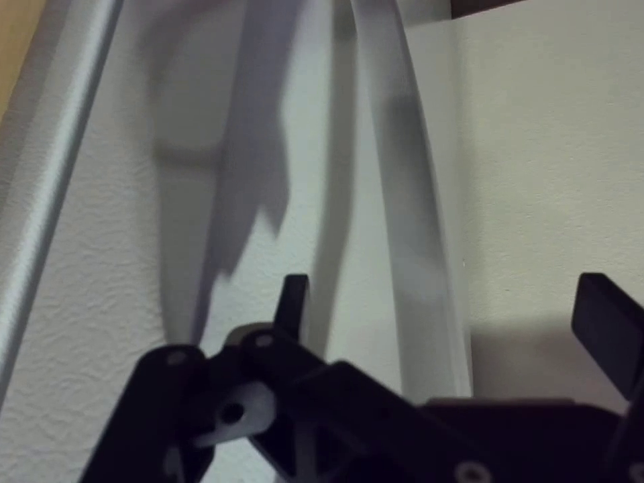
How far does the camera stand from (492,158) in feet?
3.218

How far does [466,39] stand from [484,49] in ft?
0.170

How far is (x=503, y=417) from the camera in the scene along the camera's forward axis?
0.299 ft

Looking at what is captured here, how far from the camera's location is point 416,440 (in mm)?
76

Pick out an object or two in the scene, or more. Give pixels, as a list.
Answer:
- pale curved bar (414, 242)

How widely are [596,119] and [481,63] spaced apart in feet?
0.919

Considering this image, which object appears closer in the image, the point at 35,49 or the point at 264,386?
the point at 264,386

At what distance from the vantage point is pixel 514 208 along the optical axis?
927 mm

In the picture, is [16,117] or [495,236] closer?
[16,117]

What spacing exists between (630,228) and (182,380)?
36.95 inches

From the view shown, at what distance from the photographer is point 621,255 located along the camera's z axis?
0.832 meters

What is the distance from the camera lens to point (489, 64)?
1.070 m

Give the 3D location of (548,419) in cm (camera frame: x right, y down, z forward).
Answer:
(4.2, 3.3, 9.0)

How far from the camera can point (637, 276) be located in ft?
2.659

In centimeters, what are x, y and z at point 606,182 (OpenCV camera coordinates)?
(53.0, -10.9, 88.5)

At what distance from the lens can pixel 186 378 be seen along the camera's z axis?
0.342 ft

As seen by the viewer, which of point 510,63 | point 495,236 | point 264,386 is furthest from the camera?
point 510,63

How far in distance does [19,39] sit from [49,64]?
0.019 m
